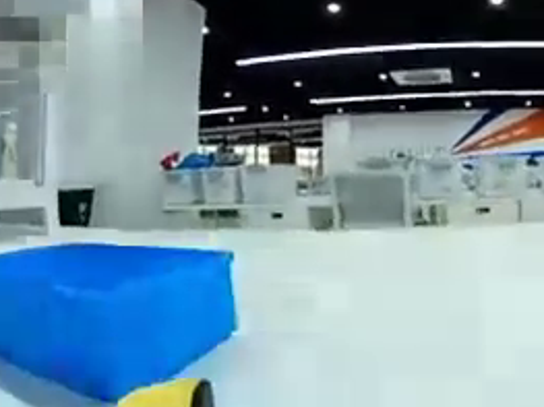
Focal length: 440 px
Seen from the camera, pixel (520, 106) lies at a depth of 4.74m.
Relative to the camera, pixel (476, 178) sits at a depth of 2.21m.
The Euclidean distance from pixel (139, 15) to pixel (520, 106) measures 4.51m.
